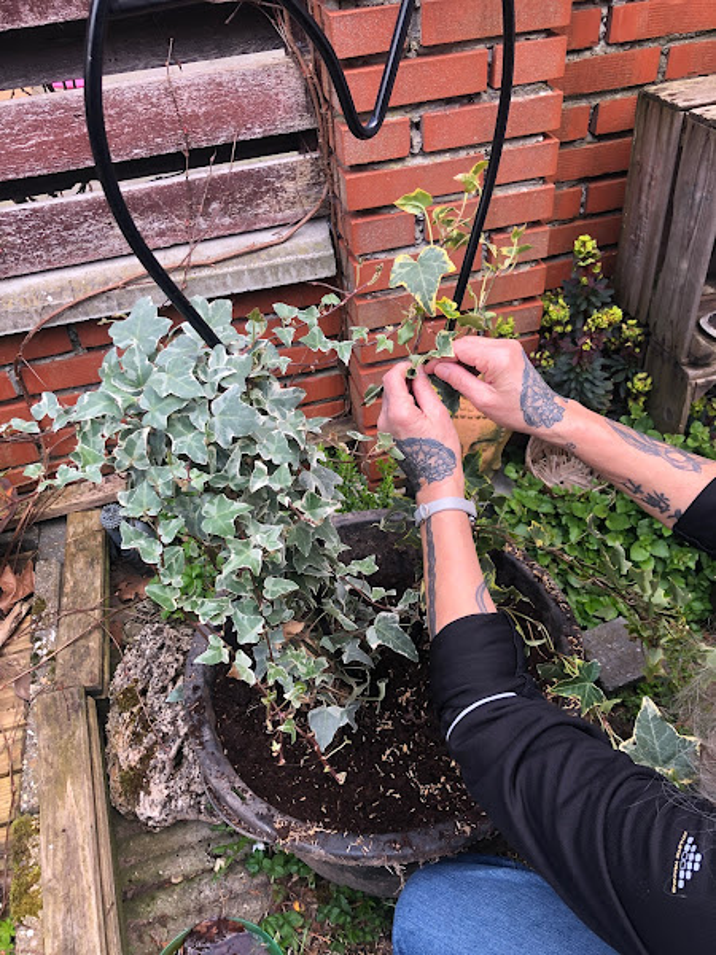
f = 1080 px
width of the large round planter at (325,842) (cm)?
approx. 40.2 cm

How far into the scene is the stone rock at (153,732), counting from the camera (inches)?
approx. 55.5 in

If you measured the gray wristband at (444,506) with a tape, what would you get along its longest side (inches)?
approx. 2.4 in

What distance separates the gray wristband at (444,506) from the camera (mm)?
approx. 1079 mm

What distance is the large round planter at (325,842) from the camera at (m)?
approx. 1.124 m

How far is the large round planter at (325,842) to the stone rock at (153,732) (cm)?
approx. 37.0 cm

